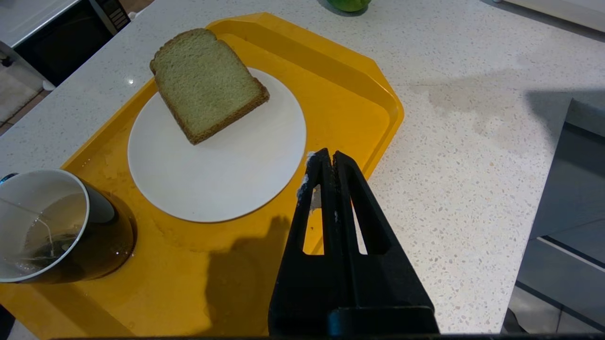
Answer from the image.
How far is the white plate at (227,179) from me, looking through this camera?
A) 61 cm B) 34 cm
B

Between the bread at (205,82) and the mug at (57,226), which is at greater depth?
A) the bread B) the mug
A

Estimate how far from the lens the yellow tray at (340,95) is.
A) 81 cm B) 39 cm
B

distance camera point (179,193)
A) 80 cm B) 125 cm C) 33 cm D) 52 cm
C

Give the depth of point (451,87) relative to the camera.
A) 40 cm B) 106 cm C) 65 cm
A

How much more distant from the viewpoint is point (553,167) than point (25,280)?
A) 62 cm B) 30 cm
B

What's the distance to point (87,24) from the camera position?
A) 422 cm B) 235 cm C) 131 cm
C

